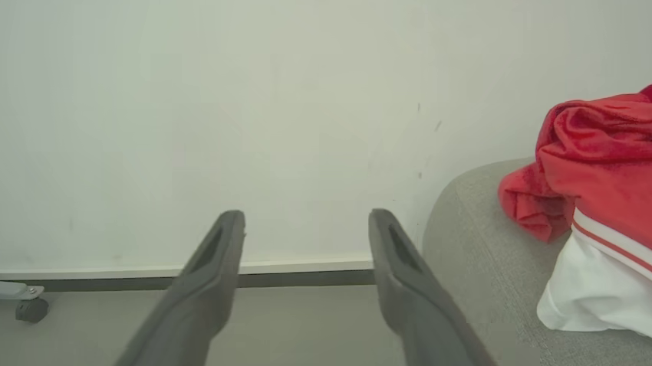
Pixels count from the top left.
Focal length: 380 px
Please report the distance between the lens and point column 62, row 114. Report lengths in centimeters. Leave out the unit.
69.3
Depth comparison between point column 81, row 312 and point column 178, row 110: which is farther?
point column 81, row 312
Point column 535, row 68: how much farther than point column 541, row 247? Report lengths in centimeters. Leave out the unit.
25.6
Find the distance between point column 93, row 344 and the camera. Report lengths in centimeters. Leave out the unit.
72.0
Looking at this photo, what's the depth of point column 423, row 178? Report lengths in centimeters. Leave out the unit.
68.8
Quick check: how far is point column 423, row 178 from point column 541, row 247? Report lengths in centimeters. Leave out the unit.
35.4
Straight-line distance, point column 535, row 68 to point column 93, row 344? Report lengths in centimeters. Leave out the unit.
96.7
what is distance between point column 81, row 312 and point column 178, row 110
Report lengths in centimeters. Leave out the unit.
53.2
